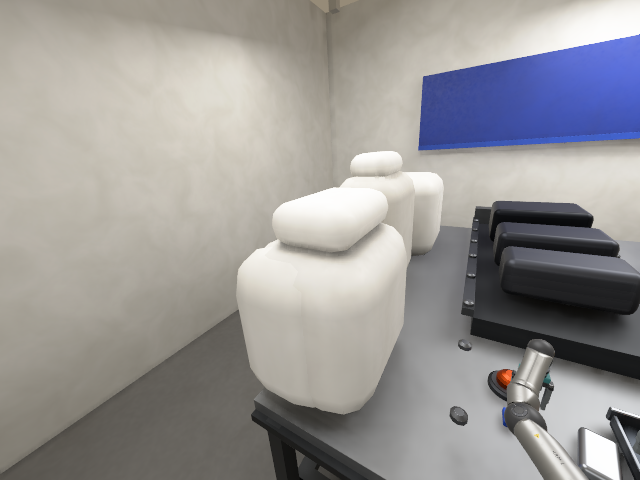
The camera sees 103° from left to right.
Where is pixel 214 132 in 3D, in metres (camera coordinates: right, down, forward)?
(-1.125, -1.146, 2.699)

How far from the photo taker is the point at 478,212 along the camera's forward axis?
2.981 metres

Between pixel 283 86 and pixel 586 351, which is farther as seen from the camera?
pixel 283 86

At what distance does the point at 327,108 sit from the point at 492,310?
423.4 centimetres

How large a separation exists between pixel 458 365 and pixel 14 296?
269.6cm

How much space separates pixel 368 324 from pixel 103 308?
89.25 inches

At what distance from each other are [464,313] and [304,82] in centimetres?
390.7

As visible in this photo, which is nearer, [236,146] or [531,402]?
[531,402]

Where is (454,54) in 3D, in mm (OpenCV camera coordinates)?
(1852, -2555, 3486)

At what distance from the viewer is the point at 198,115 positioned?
8.289 feet

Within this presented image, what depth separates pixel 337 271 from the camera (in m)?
0.828

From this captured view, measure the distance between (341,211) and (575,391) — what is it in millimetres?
1309

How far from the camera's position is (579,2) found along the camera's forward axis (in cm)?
280.1

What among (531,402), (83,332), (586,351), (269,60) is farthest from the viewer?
(269,60)

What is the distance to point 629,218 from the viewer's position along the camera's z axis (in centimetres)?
312.4

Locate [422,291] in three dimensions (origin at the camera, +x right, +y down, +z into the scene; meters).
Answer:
(0.778, 0.391, 1.922)

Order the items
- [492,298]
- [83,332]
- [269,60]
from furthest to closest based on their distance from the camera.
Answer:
[269,60] → [83,332] → [492,298]

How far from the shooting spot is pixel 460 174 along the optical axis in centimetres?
389.7

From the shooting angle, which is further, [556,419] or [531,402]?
[556,419]

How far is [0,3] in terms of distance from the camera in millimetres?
1450

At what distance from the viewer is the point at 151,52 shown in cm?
211.6

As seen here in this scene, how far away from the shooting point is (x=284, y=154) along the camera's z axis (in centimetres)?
370.3

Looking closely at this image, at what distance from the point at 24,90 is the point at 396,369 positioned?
2.725m
